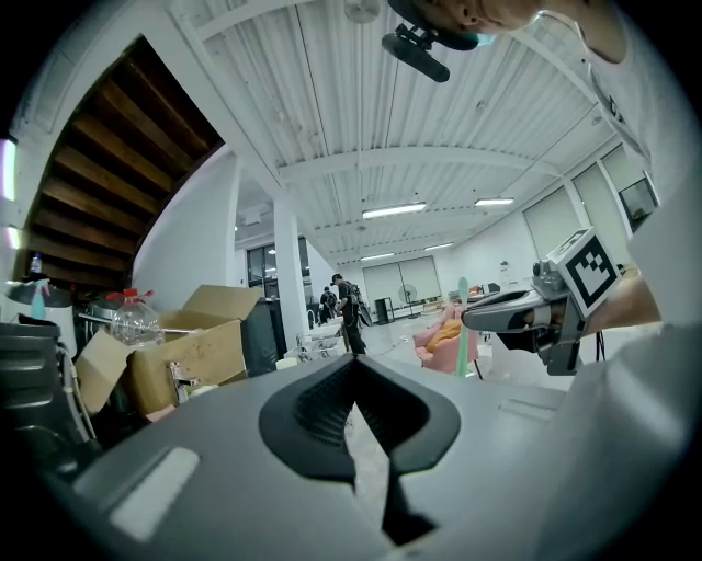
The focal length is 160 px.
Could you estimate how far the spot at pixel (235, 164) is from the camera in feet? 3.8 ft.
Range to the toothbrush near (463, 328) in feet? 0.6 ft.
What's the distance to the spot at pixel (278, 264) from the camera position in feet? 6.1 ft.
